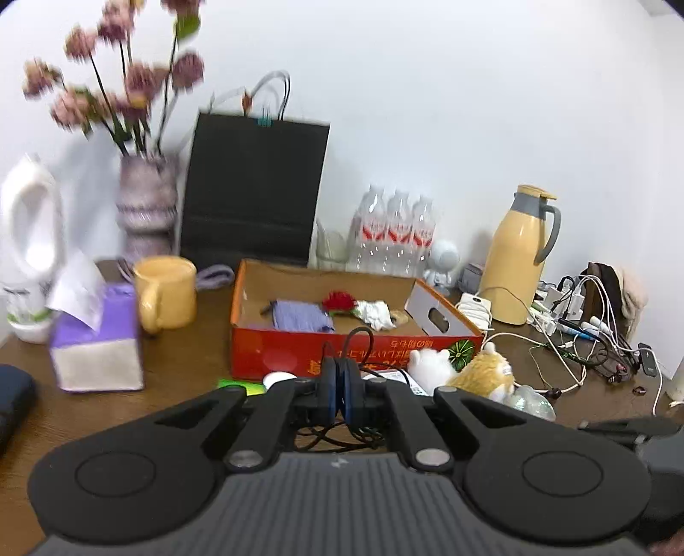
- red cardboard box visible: Yes
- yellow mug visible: Yes
